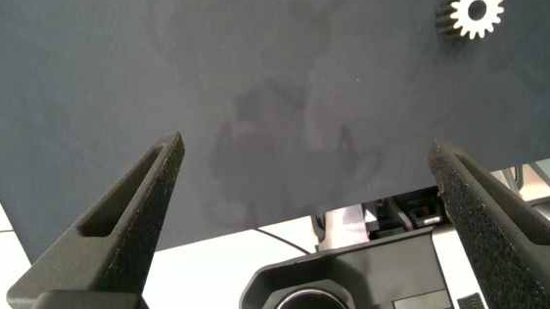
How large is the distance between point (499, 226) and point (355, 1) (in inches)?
9.27

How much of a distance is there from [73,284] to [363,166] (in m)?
0.266

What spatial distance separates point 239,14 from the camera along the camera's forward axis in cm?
26.6

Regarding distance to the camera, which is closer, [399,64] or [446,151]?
[446,151]

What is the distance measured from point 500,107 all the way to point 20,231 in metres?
0.469

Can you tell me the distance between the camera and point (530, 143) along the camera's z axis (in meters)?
0.297

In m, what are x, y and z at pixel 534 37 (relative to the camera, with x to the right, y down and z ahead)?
(0.229, -0.103, 0.275)

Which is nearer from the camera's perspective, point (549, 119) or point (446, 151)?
point (446, 151)

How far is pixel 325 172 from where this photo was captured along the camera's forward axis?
0.301m

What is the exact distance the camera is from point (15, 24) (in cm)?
26.3

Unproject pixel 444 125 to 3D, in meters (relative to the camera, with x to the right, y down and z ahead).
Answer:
(0.158, -0.027, 0.292)

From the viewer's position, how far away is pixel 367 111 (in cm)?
28.8

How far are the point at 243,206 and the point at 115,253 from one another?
0.772 ft

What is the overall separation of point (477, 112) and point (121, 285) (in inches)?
12.51

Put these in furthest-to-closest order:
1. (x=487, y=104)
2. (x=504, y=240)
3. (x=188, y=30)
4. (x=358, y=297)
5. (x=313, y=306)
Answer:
1. (x=358, y=297)
2. (x=313, y=306)
3. (x=487, y=104)
4. (x=188, y=30)
5. (x=504, y=240)

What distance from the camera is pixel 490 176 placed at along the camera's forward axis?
0.100m

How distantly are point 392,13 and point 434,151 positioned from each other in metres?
0.192

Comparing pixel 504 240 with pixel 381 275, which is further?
pixel 381 275

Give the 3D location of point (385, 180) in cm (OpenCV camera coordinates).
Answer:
(10.6, 2.5, 30.4)

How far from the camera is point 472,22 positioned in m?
0.247

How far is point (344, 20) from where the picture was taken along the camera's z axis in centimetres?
26.9

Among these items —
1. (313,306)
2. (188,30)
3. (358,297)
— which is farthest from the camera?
(358,297)

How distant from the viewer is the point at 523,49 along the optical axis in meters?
0.277
